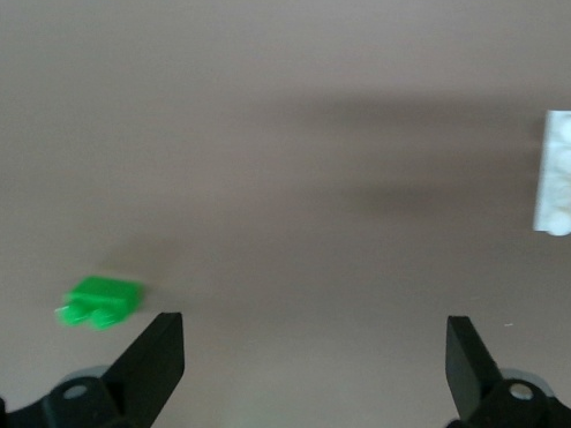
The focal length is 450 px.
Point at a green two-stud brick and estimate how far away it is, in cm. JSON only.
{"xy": [103, 302], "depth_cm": 48.1}
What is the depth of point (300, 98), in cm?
44.6
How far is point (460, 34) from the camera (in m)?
0.418
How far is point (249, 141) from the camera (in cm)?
46.3
